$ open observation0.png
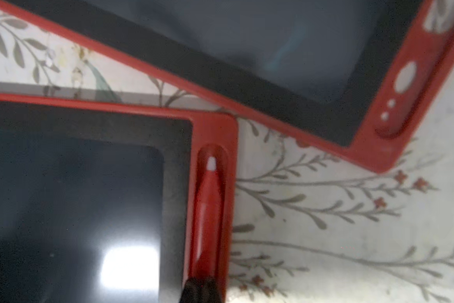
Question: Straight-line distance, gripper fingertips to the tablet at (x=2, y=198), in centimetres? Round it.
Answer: 8 cm

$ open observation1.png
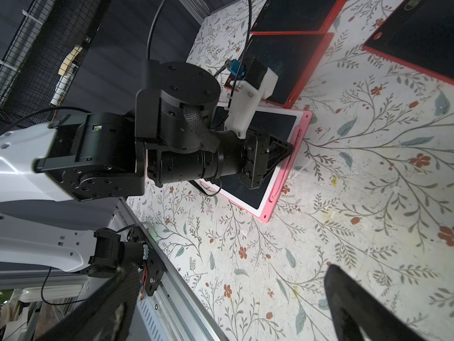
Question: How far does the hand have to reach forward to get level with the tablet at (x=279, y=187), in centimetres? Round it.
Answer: 21 cm

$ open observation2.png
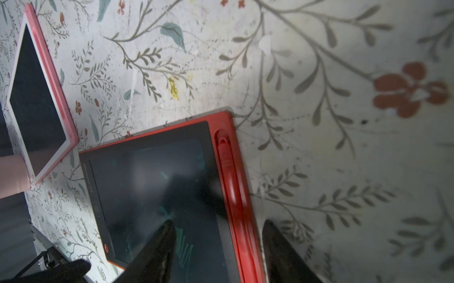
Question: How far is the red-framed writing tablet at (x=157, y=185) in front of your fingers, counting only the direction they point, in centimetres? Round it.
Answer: 4 cm

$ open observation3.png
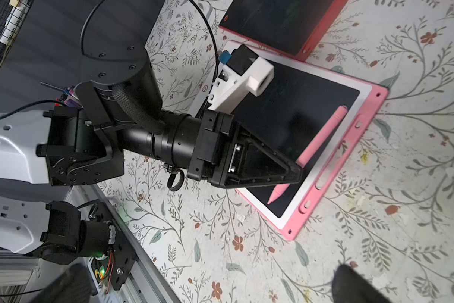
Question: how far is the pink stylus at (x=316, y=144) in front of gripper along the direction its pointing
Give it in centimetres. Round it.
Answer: 18 cm

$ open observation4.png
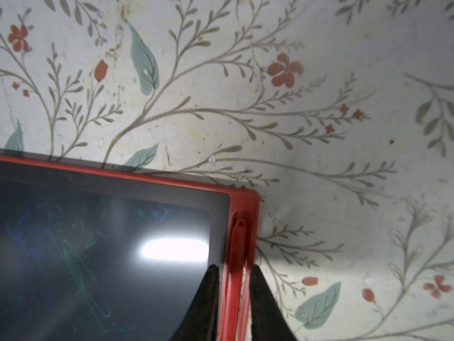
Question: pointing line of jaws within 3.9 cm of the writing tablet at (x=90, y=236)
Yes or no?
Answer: No

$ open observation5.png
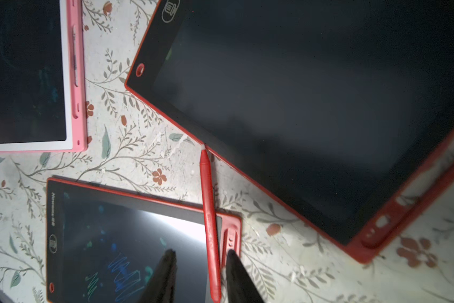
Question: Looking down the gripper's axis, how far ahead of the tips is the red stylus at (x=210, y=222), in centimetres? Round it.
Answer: 4 cm

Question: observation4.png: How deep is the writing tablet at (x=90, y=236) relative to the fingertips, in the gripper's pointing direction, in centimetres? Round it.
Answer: 2 cm

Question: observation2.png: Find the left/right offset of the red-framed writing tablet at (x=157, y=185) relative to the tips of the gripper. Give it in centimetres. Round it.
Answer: Left by 5 cm

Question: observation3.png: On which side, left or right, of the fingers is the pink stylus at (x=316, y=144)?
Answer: Right

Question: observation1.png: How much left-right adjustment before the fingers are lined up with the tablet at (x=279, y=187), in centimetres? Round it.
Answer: Right by 7 cm

